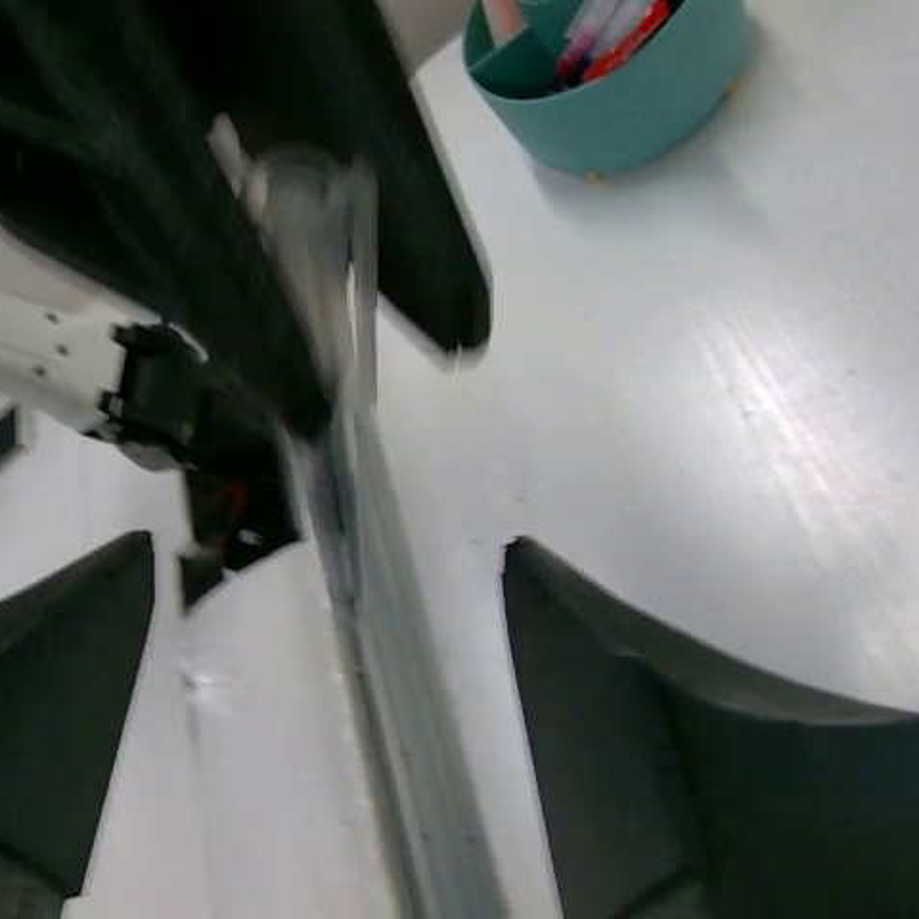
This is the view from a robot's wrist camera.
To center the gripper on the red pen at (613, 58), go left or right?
right
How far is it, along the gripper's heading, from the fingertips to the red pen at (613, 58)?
32.1 centimetres
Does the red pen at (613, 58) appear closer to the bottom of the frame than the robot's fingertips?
no
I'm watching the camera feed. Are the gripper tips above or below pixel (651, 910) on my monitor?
above
